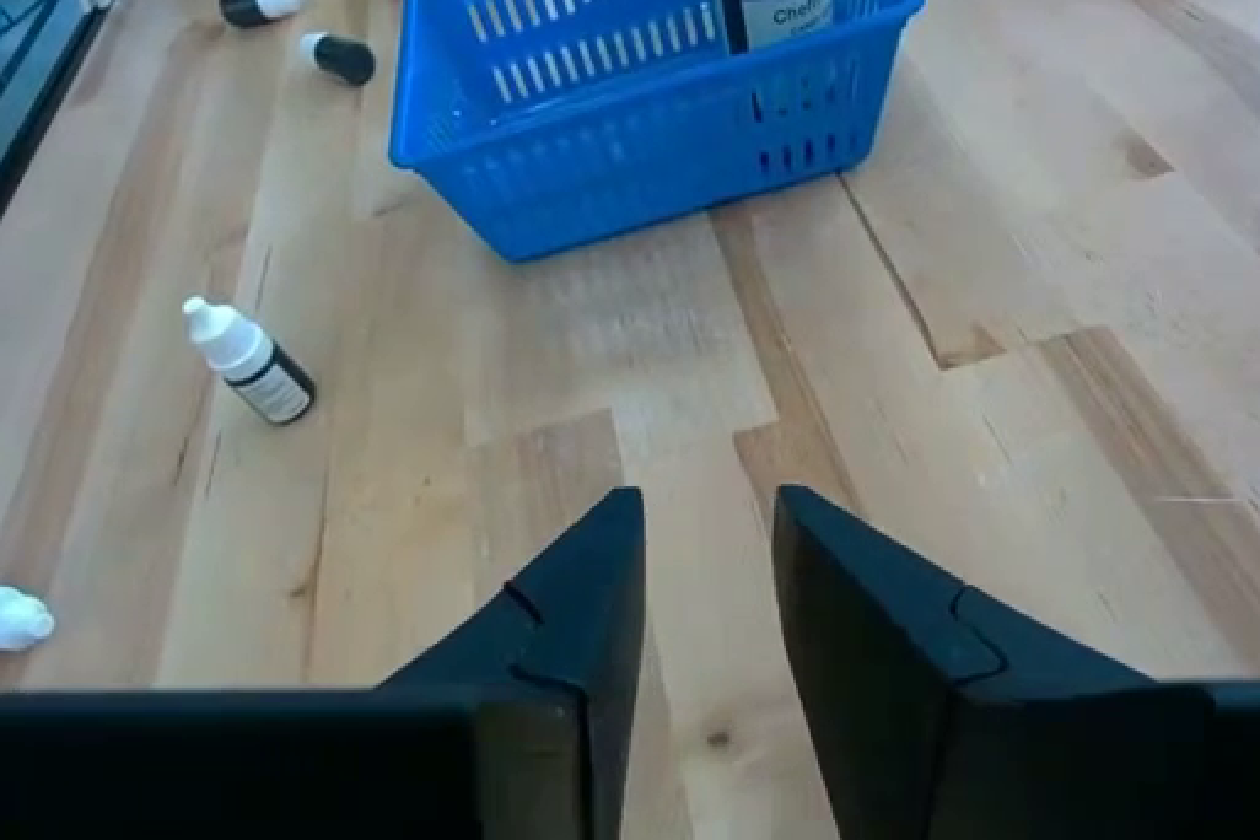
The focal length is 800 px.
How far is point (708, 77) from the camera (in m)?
0.215
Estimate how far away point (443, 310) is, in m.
0.267
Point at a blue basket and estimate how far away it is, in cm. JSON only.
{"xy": [585, 119], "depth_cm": 22.0}
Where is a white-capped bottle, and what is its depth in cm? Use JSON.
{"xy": [256, 369], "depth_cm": 23.5}
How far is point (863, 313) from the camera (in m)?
0.226
